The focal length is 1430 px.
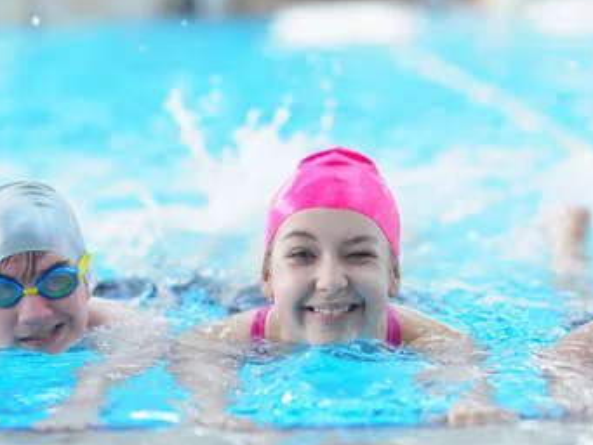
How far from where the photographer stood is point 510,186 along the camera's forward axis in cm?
730

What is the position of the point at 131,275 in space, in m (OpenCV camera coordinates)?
(-0.59, 0.19, 5.10)

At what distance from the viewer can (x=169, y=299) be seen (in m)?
4.72

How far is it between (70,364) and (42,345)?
102mm

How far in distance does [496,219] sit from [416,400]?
132 inches

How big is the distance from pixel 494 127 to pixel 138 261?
160 inches

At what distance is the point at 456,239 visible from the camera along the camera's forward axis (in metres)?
6.09

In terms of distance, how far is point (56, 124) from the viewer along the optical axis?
9825mm

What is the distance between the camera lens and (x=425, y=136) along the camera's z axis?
350 inches

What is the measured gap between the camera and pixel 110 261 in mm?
5688

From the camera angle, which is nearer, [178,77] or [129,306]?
[129,306]

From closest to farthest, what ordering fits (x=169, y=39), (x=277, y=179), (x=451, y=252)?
(x=451, y=252) < (x=277, y=179) < (x=169, y=39)

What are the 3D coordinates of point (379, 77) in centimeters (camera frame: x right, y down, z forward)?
(68, -118, 1158)

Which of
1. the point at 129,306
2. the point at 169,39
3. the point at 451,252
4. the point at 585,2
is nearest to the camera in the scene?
the point at 129,306

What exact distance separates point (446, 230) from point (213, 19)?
13.7m

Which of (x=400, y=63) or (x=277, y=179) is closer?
(x=277, y=179)

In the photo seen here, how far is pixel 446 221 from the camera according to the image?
6.48 m

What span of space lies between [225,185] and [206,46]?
7.71 metres

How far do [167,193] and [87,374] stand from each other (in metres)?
3.83

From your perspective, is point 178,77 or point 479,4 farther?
point 479,4

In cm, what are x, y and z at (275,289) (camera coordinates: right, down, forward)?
(-5, 16, 346)

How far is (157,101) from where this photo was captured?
10.8 meters

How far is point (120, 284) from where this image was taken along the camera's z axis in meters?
4.83
